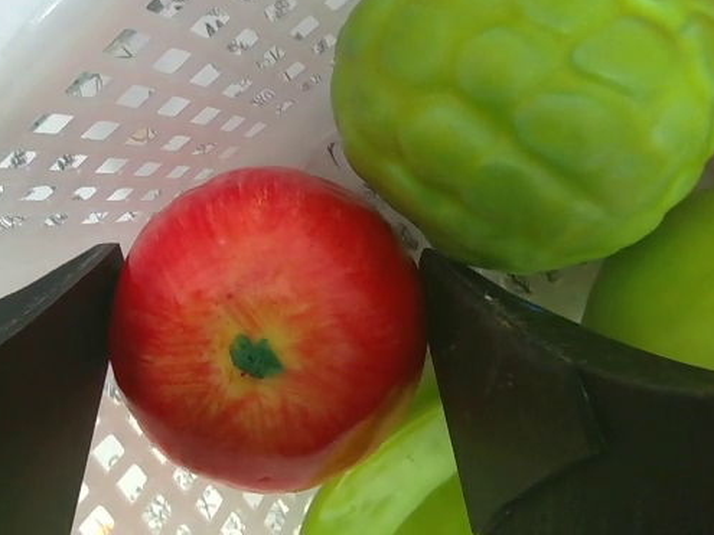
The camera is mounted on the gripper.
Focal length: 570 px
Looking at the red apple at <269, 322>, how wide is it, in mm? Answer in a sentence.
I'd say 65 mm.
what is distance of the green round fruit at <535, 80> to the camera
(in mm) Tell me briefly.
91 mm, roughly.
